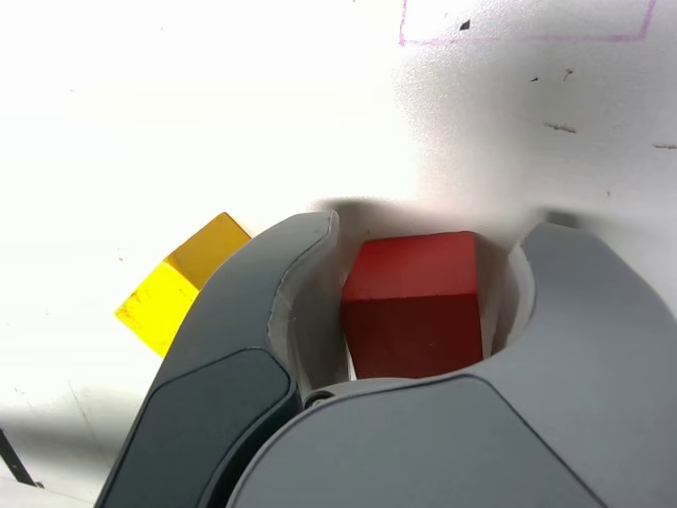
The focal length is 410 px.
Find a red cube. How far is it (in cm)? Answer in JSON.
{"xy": [413, 303], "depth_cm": 11.5}
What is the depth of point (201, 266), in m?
0.14
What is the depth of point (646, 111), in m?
0.11
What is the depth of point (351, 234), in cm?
15.6
